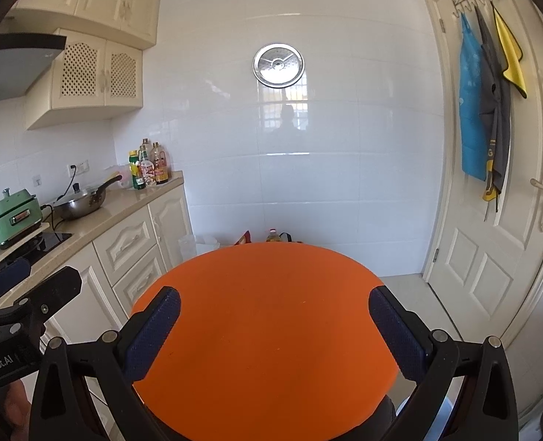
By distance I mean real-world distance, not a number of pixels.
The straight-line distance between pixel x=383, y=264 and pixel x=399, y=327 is 1610 millimeters.
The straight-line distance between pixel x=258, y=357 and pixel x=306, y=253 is 347 millimeters.
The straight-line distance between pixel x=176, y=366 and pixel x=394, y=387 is 1000 millimeters.
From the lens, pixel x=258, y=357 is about 319 millimeters away.
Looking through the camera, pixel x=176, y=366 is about 295 millimeters away.
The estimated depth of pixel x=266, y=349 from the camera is 333 millimeters.
